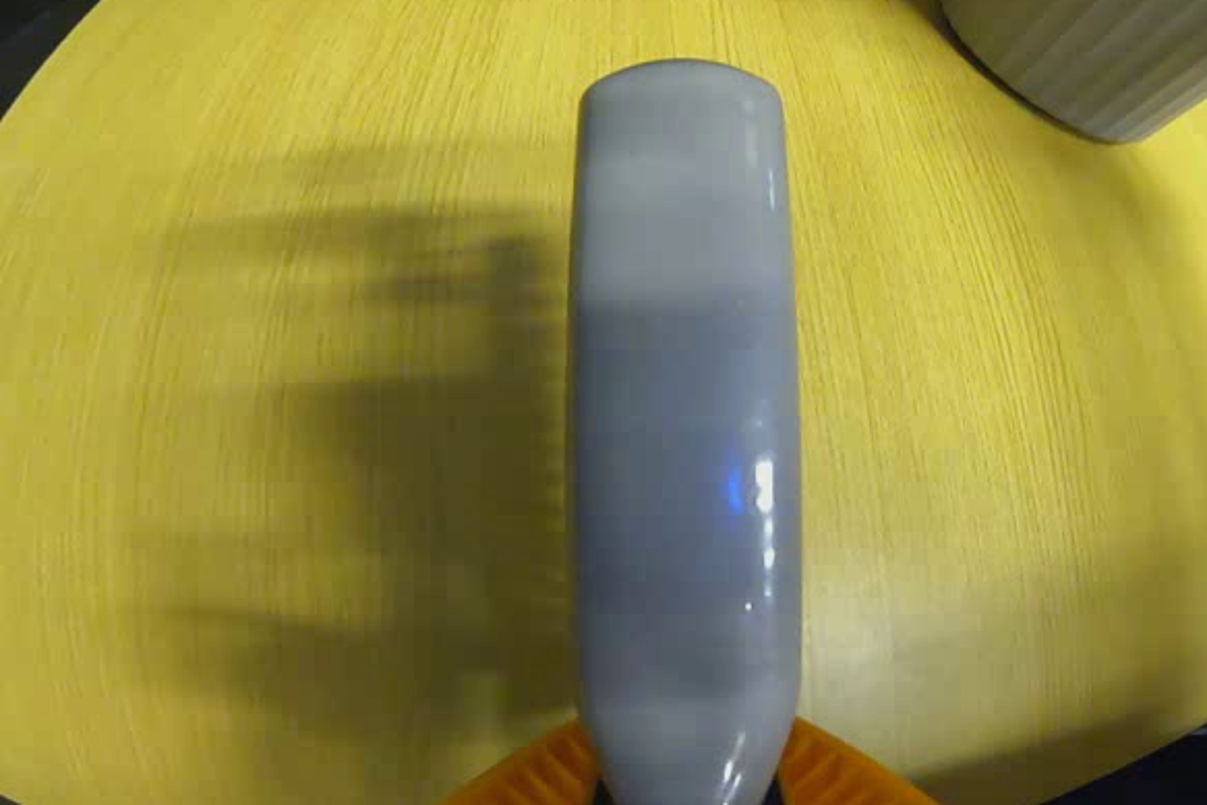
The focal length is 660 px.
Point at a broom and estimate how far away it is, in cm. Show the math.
Position in the image: (686, 421)
Opposite edges: (577, 603), (801, 601)
Size in the image = √((801 - 577)² + (603 - 601)²) = 224 px
Actual size ≈ 3.3 cm
Depth = focal length · actual size / size in the image = 660 · 3.3 / 224 = 9.7 cm
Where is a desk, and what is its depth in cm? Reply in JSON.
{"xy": [199, 276], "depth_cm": 15.4}
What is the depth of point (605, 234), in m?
0.098
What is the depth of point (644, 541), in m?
0.092
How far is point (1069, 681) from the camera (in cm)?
18.8
